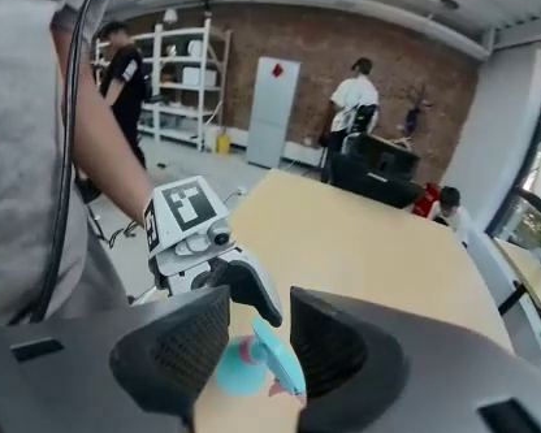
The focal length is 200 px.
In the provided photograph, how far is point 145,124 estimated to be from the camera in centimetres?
277.1

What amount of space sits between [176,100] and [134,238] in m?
2.654

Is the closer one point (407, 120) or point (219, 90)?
point (407, 120)

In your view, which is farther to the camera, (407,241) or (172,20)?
(172,20)

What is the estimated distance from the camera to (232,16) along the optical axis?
211.7 cm

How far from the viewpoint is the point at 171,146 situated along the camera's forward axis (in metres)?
2.705

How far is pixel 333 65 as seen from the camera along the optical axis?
2.265 meters

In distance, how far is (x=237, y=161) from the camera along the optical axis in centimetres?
274.4

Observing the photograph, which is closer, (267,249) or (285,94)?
(267,249)

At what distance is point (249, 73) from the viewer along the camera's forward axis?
2.618 meters

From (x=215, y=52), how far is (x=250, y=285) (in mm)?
3659

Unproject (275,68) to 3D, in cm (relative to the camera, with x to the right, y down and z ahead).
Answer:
(8.1, -181.8, 200.7)

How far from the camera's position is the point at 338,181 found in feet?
3.197

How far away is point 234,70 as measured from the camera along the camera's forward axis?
2639 mm

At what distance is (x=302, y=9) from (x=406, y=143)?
2453mm

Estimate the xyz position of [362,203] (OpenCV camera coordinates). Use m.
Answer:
(0.404, -0.051, 0.827)

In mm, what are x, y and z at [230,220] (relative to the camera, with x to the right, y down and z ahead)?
(-119, 13, 581)

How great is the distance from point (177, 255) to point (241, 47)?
351.0 cm

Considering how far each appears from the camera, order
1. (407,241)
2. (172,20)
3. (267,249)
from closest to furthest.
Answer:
(267,249) < (407,241) < (172,20)

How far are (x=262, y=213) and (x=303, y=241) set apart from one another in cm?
16.0

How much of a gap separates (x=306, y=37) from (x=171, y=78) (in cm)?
241.2

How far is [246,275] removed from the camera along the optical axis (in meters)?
0.248

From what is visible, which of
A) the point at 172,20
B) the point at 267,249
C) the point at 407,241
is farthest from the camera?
the point at 172,20
